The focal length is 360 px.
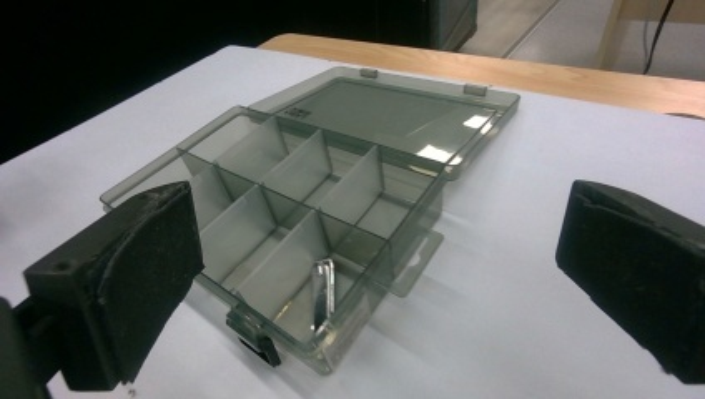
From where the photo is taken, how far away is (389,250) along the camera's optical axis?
176mm

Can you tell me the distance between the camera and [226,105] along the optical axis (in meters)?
0.410

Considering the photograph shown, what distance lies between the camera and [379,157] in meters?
0.239

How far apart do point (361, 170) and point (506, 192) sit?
0.332 ft

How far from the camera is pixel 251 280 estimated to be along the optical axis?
17.6 centimetres

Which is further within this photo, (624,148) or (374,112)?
(374,112)

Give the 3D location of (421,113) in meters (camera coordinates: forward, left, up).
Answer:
(0.326, -0.063, 0.077)

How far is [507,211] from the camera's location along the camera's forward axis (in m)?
0.233

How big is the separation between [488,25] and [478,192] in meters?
2.310

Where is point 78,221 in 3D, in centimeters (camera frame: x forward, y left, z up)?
(29.9, 22.7, -1.9)

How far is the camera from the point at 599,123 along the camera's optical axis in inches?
10.96

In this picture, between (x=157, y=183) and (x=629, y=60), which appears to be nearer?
(x=157, y=183)

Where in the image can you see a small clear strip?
(321,293)

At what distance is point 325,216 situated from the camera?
0.659 feet

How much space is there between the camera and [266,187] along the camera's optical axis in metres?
0.223

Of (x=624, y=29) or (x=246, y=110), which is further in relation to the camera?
(x=624, y=29)

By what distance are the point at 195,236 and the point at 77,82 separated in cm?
67.1

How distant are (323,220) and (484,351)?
10.6 centimetres
